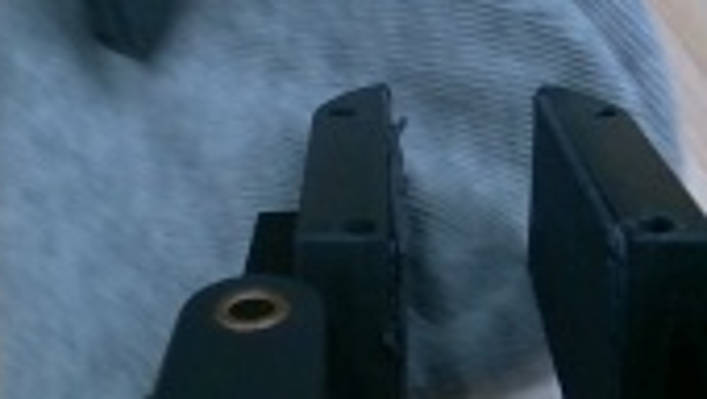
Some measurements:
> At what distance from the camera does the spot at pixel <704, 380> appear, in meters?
It's about 0.073 m away.
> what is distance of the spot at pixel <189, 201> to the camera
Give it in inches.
3.9 in from the camera.
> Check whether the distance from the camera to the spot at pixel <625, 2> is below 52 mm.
no
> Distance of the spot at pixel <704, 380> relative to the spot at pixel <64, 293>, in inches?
I get 2.4 in.
